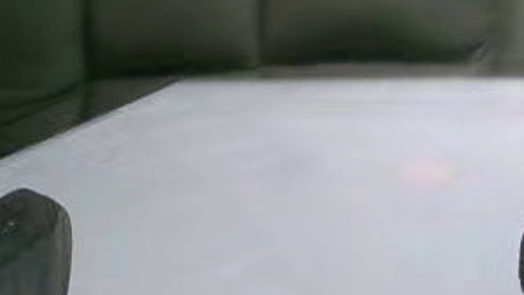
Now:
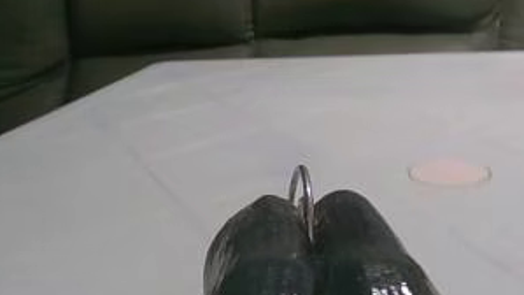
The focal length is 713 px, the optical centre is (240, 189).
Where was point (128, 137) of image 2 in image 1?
[156, 145]
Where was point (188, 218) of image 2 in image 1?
[214, 207]
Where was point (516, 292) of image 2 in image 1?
[475, 260]
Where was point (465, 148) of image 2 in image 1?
[446, 157]
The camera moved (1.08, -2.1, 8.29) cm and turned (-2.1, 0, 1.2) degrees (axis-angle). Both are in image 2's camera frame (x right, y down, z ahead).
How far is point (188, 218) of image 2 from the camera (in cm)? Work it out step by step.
Match in image 1: (214, 207)
Lens distortion: small
With the camera's turn undone = (214, 207) rotated by (2.1, 0, -1.2) degrees = (214, 181)
Parallax in y = 181 - 218 = -37 px
Pixels from centre = 181 - 189 = -8 px
Depth = (focal length * move down - pixels from centre * move ahead) / parallax = (713 * (-2.1) - (-8) * 8.29) / (-37) = (-1497.3 - (-66.32)) / (-37) = -1430.98 / (-37) = 38.7 cm
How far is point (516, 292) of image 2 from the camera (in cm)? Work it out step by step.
Match in image 1: (475, 260)
Lens distortion: small
With the camera's turn undone = (475, 260) rotated by (2.1, 0, -1.2) degrees = (475, 229)
Parallax in y = 229 - 292 = -63 px
Pixels from centre = 229 - 189 = 40 px
Depth = (focal length * move down - pixels from centre * move ahead) / parallax = (713 * (-2.1) - 40 * 8.29) / (-63) = (-1497.3 - 331.6) / (-63) = -1828.9 / (-63) = 29.0 cm
